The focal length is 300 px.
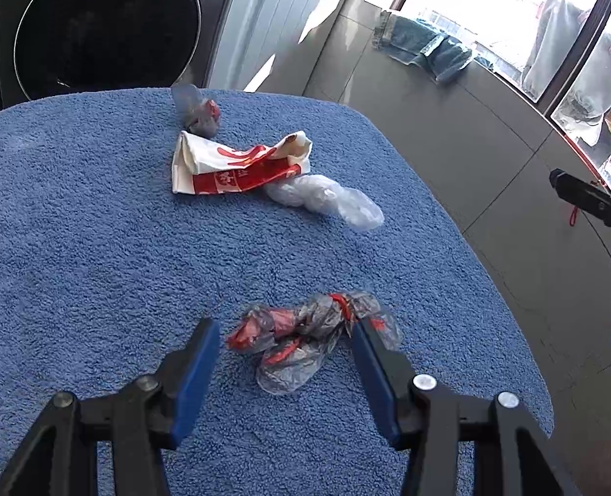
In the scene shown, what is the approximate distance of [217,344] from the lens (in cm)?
11.0

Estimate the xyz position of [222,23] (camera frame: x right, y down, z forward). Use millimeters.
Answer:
(-221, -627, 640)

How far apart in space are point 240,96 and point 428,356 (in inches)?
15.28

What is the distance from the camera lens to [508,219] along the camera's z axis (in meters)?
0.644

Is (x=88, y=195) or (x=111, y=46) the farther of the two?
(x=111, y=46)

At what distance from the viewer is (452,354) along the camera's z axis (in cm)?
24.3

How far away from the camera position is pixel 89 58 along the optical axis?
1.506 feet

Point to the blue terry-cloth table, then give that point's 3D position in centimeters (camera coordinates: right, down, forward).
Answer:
(44, 259), at (-18.0, 0.8, 15.1)

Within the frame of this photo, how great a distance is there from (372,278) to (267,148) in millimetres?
153

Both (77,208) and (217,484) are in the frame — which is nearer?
(217,484)

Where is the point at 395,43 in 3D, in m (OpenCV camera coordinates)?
(0.275, -0.596, 0.706)

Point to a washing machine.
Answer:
[104, 9]

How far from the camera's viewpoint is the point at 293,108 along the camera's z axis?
15.99 inches

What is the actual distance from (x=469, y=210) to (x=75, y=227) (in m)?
0.835

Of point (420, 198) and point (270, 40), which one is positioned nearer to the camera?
point (420, 198)

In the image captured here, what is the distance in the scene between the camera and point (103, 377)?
0.131 metres

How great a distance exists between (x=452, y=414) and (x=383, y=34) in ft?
3.179

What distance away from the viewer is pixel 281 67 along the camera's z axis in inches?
35.41

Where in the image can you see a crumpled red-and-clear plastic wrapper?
[309,336]

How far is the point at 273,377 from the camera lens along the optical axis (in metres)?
0.168

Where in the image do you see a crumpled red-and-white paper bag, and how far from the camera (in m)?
[236,163], 0.246 m
